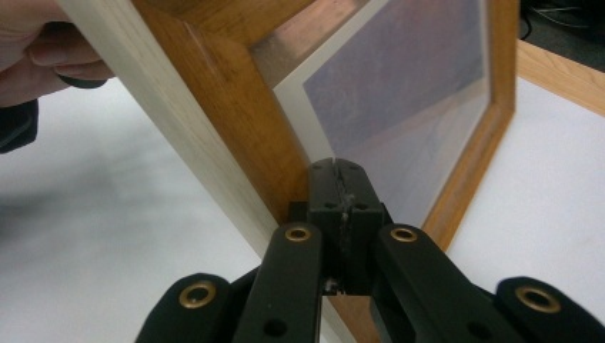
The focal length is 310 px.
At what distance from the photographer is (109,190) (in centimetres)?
26.6

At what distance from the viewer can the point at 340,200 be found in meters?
0.086

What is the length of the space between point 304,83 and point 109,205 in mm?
221

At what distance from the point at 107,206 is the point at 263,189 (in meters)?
0.220

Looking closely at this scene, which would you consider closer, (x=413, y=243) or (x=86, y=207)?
(x=413, y=243)

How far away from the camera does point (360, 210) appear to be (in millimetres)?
79

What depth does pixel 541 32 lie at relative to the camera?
1441 mm

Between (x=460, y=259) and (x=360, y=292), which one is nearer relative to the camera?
(x=360, y=292)

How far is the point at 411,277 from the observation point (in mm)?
58

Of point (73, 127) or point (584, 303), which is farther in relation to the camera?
point (73, 127)

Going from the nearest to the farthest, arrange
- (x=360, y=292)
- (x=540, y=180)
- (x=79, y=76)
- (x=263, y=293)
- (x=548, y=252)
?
(x=263, y=293) → (x=360, y=292) → (x=79, y=76) → (x=548, y=252) → (x=540, y=180)

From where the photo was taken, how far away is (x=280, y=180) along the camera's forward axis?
10.8 centimetres

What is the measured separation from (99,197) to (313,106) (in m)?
0.230

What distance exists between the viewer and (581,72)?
1.121 feet

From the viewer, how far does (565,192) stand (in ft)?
0.758

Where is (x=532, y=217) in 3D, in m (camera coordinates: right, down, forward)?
(0.165, 0.034, 0.220)

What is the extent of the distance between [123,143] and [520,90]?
1.287 ft

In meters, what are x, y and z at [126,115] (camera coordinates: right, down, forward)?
(-0.186, -0.059, 0.327)

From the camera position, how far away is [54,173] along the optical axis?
11.15 inches

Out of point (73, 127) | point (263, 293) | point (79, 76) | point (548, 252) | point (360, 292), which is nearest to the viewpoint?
point (263, 293)

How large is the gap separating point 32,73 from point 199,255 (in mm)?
145

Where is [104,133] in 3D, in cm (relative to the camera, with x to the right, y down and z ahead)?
(-19.9, -3.8, 31.2)
